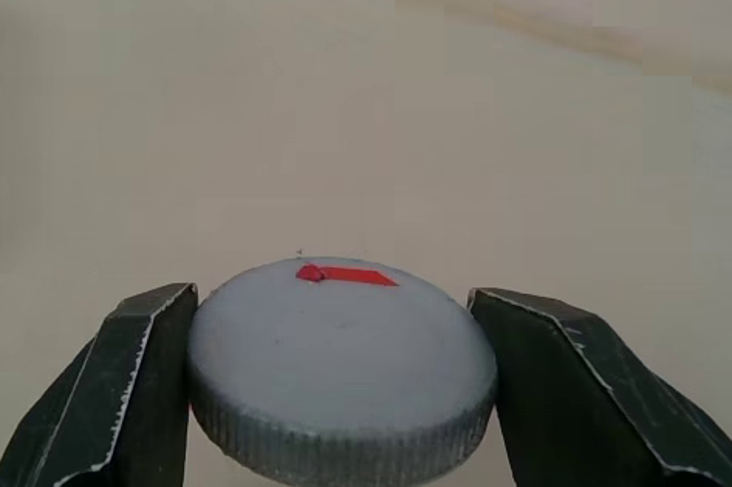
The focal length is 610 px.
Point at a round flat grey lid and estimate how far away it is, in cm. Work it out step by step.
Pixel: (339, 370)
Endpoints: (188, 350), (494, 401)
Size in pixels = √((494 - 188)² + (401 - 350)²) = 310 px
True size ≈ 4.2 cm
Depth = focal length · true size / size in pixels = 610 · 4.2 / 310 = 8.3 cm
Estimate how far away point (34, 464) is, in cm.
6.0
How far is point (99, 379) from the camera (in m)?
0.067
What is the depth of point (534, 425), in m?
0.078
